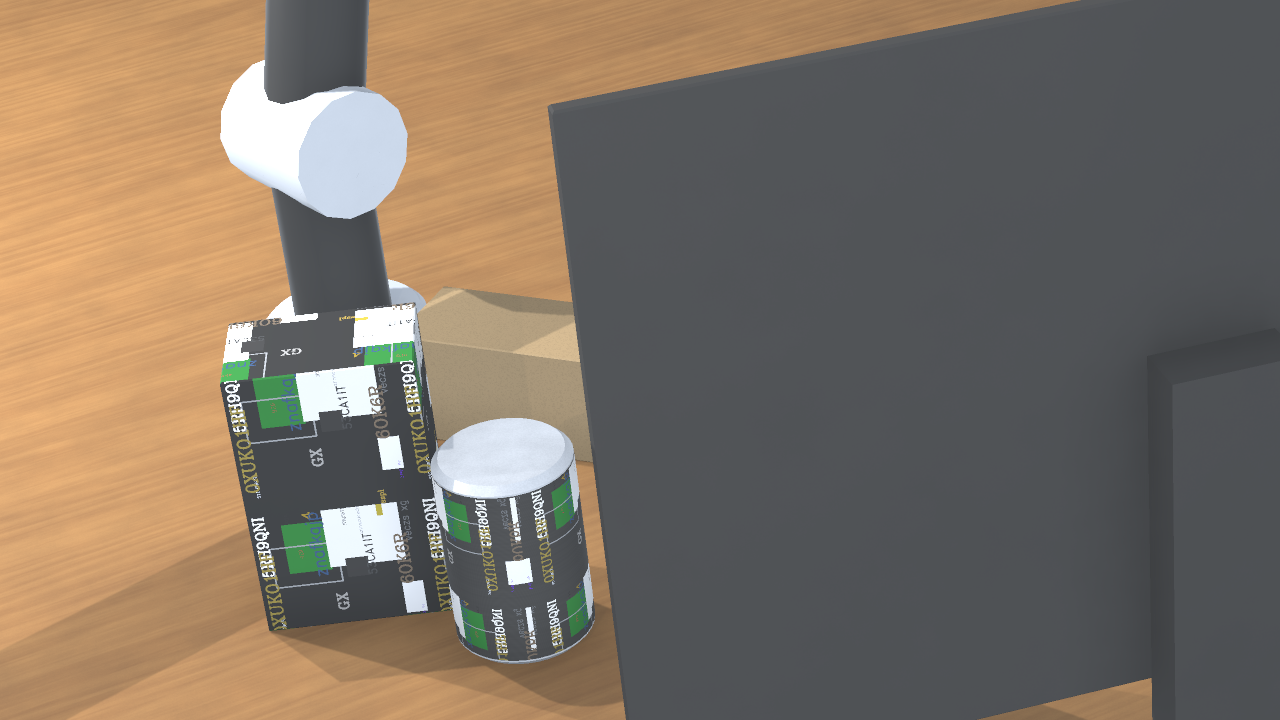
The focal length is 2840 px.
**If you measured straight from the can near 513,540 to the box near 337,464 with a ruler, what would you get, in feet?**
0.4

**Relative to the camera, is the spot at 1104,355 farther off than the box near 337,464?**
no

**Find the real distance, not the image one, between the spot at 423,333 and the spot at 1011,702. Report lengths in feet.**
1.8

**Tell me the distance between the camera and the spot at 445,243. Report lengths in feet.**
6.3

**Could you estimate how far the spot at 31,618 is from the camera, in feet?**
5.1

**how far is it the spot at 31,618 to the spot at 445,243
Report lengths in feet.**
1.5

